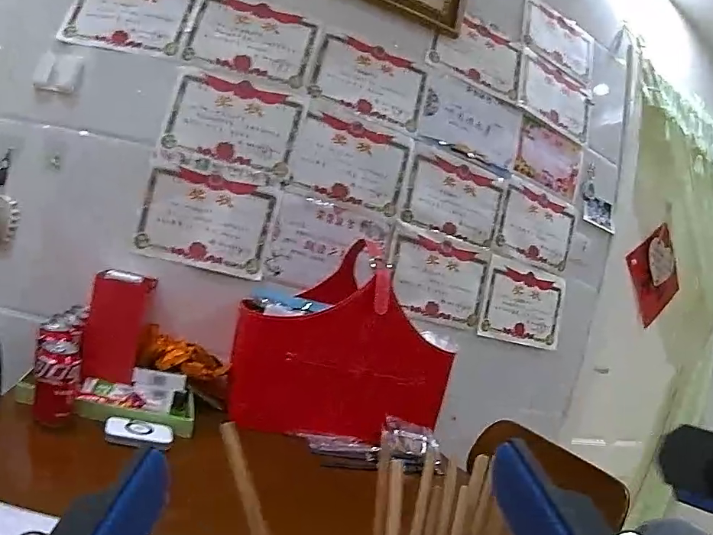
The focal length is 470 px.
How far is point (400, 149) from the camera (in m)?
1.004
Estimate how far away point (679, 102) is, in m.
1.242
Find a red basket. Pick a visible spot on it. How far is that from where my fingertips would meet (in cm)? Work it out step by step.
Where the fingertips would meet: pixel (325, 444), depth ≈ 13.1 cm
Red basket: pixel (351, 364), depth ≈ 83.0 cm
Forward = object depth - fingertip depth = 83.0 - 13.1 = 69.9 cm
Right of the fingertips ≈ 4.5 cm
Down from the fingertips ≈ 4.2 cm
Total distance = sqrt(forward^2 + right^2 + down^2) = sqrt(69.9^2 + 4.5^2 + 4.2^2) = 70.2 cm
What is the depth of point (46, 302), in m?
0.846
